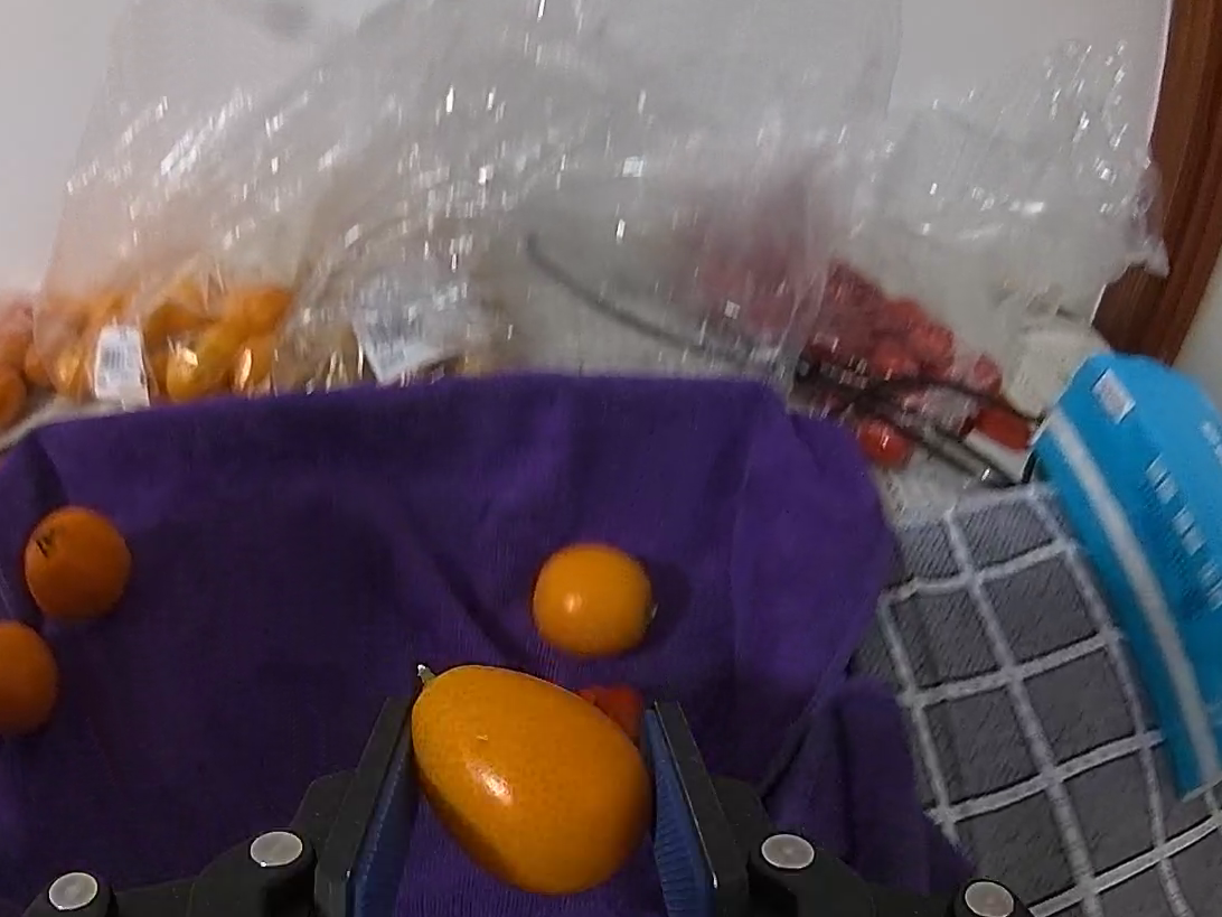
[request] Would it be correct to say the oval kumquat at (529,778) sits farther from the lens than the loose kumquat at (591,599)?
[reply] no
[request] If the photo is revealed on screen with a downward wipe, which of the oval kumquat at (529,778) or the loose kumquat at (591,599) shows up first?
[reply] the loose kumquat
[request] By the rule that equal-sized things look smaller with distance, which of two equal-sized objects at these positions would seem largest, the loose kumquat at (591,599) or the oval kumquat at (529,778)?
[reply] the oval kumquat
